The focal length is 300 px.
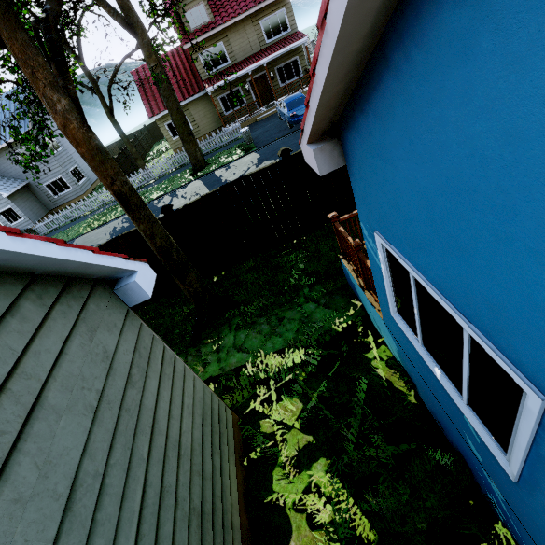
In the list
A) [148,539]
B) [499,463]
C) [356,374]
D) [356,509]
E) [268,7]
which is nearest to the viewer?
[148,539]

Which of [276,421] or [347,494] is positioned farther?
[276,421]

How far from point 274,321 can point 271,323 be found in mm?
96

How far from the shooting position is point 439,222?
1931mm

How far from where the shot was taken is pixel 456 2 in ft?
3.77

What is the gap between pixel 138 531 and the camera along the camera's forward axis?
237 centimetres

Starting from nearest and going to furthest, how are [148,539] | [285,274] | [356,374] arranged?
[148,539] → [356,374] → [285,274]

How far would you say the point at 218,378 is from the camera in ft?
21.1

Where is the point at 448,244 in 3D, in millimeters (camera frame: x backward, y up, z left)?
(-1934, 173, -1120)

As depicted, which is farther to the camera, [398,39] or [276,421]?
[276,421]

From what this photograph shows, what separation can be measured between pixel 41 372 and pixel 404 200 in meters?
3.00

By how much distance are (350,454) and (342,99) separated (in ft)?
14.8

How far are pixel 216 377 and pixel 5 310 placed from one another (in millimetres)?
4865

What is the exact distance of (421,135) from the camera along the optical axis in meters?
1.72

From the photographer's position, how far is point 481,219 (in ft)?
5.02

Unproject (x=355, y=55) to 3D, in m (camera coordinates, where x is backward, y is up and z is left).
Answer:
(-1.79, 1.27, -0.48)

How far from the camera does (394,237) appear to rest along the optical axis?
9.21 feet

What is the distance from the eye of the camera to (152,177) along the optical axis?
2253 centimetres

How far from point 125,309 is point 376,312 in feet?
12.7

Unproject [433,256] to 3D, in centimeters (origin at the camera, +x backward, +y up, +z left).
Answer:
(-220, 12, -117)

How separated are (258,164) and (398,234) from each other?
14.9 metres

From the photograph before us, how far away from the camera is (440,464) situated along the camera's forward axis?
4.02m

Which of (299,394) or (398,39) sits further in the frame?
(299,394)
